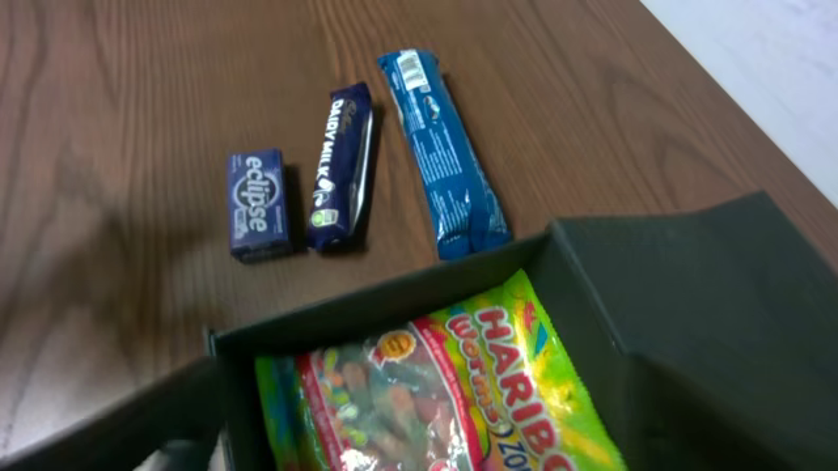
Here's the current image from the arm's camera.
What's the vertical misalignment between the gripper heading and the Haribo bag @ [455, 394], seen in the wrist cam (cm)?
10.7cm down
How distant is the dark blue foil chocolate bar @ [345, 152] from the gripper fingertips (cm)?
roughly 24.0cm
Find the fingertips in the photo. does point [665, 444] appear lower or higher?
lower
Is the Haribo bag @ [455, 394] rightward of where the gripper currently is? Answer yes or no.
yes
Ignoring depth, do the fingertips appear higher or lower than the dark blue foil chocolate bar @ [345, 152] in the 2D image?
lower
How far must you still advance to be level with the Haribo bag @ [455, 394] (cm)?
roughly 10.5cm
